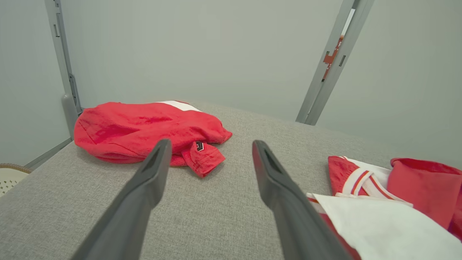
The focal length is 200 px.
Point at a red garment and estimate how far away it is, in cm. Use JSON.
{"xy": [121, 128], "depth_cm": 28.5}
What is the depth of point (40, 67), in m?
0.557
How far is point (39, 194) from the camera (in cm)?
22.6
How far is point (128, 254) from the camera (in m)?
0.062
